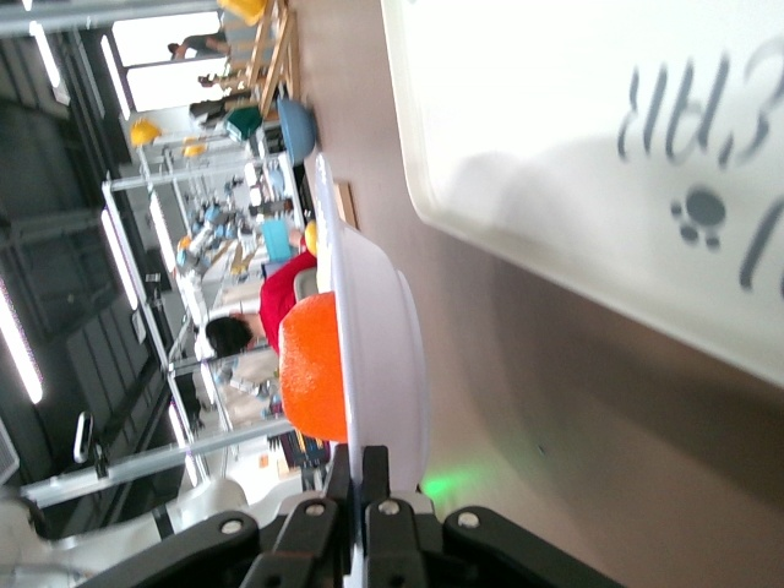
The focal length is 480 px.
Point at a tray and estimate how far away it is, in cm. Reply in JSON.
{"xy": [588, 148], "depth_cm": 19.3}
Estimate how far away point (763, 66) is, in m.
0.122
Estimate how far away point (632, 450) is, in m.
0.216
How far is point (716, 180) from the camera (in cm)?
14.3
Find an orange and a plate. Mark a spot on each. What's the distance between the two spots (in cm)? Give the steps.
Orange: at (311, 368), depth ≈ 20.5 cm
Plate: at (392, 354), depth ≈ 16.7 cm
Difference across the image ≈ 3.7 cm
Depth difference = 20.5 − 16.7 = 3.8 cm
Straight-line distance = √(difference across the image² + depth difference²) = √(3.7² + 3.8²) = 5.3 cm
